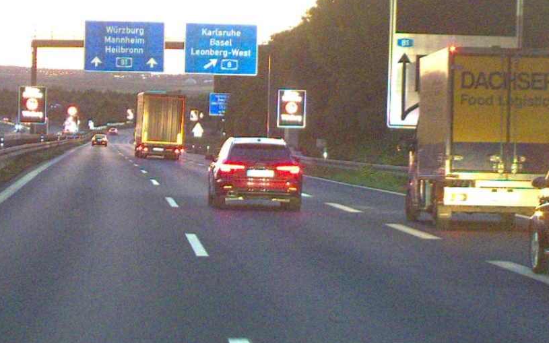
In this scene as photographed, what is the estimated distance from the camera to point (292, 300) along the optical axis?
22088 millimetres

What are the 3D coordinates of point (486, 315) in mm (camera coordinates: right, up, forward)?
(1831, -1243, 20125)

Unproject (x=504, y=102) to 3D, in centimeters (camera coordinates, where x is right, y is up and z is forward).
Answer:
(366, 108, 3698)

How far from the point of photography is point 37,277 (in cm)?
2475

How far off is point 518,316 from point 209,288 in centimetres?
436

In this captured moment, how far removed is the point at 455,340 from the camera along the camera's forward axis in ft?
57.9

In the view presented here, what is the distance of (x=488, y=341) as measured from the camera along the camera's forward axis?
17.8m

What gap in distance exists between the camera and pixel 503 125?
37.0 metres

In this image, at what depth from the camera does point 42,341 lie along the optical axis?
17210mm

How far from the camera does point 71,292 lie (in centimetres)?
2254

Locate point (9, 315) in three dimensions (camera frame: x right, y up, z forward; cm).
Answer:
(-225, -122, 1951)

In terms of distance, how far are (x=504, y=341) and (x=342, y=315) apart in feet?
8.57

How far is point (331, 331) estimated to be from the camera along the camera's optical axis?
18.5m

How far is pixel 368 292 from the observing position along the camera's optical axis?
76.1 feet
